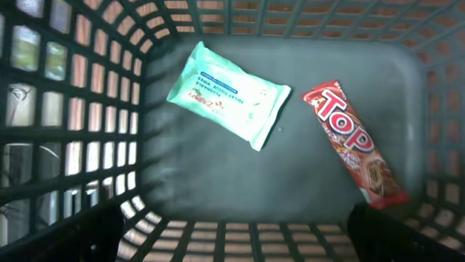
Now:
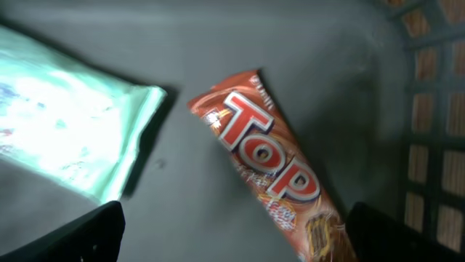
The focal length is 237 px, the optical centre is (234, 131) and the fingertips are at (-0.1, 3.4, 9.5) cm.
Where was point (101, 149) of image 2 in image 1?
[258, 116]
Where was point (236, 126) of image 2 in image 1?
[327, 107]
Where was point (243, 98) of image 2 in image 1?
[331, 93]
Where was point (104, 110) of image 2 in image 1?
[262, 95]
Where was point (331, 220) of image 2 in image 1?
[381, 165]
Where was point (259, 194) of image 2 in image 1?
[338, 147]
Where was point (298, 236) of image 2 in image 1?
[362, 172]
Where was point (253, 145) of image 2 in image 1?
[336, 118]
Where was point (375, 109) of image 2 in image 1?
[404, 103]
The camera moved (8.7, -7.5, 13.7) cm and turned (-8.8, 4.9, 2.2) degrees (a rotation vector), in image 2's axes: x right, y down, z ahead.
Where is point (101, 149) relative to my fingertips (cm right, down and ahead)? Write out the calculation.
Same point in image 1: (258, 116)
Lens distortion: small
Without the rotation = (258, 116) rotated by (8.8, -4.9, -2.2) degrees = (237, 78)
Parallax in x = 237 - 101 = 136 px
Pixels from centre = 237 - 234 = 3 px
Depth = (focal length · move right - pixels from centre · move ahead) / parallax = (237 · 8.7 - 3 · 13.7) / 136 = (2061.9 - 41.1) / 136 = 2020.8 / 136 = 14.9 cm
Right of the camera = (x - centre x) · depth / focal length = (101 - 234) · 14.9 / 237 = -8.4 cm
Down from the camera = (y - centre y) · depth / focal length = (149 - 131) · 14.9 / 237 = 1.1 cm
From the fingertips = (right, down, depth) - fingertips = (-8.4, 1.1, 14.9) - (-0.1, 3.4, 9.5) = (-8.3, -2.3, 5.4) cm
If I closed now, would that point be between the fingertips? no
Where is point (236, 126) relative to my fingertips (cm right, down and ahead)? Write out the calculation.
Same point in image 1: (327, 107)
Lens distortion: small
Without the rotation = (327, 107) rotated by (8.8, -4.9, -2.2) degrees = (305, 67)
Parallax in x = 305 - 236 = 69 px
Pixels from centre = 305 - 234 = 71 px
Depth = (focal length · move right - pixels from centre · move ahead) / parallax = (237 · 8.7 - 71 · 13.7) / 69 = (2061.9 - 972.7) / 69 = 1089.2 / 69 = 15.8 cm
Right of the camera = (x - centre x) · depth / focal length = (236 - 234) · 15.8 / 237 = 0.1 cm
Down from the camera = (y - centre y) · depth / focal length = (126 - 131) · 15.8 / 237 = -0.3 cm
From the fingertips = (right, down, depth) - fingertips = (0.1, -0.3, 15.8) - (-0.1, 3.4, 9.5) = (0.2, -3.7, 6.3) cm
If I closed now, would that point be between the fingertips? no
